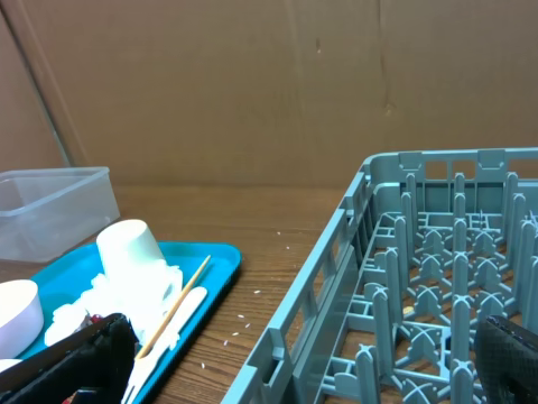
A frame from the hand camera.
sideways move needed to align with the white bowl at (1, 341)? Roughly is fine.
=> 30 cm left.
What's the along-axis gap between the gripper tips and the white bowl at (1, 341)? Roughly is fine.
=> 19 cm.
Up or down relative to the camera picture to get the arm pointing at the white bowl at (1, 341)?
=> Down.
